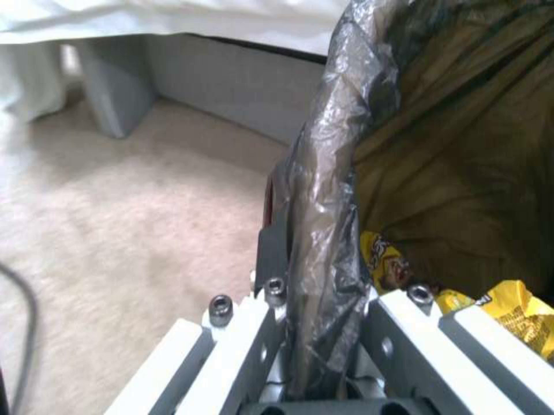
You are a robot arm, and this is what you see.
1. Depth of the point at <59, 179> from the viewer? Reply in plain English.
Somewhere near 53.5 cm.
2. How far away from the viewer does the point at <29, 297> sit? Reply in plain English.
Approximately 41.7 cm.
3. checking depth order, the point at <17, 393> or the point at <17, 264> nearer the camera? Reply in plain English.
The point at <17, 393> is nearer.
4. Work out how far the point at <25, 176> is from the camera's viewpoint. Reply in plain English.
52.8 cm.
5. Along the viewing direction, how far away is the point at <17, 212>? Reply in plain English.
Roughly 48.6 cm from the viewpoint.
6. Could you estimate how far the point at <14, 158> is from the camera? Reply in plain English.
54.7 cm or so.
